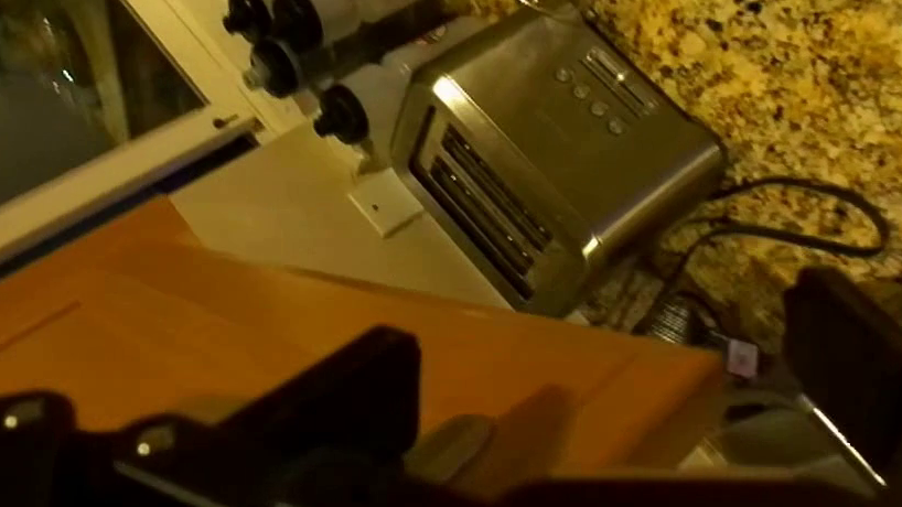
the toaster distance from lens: 71 centimeters.
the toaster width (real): 24 centimeters.
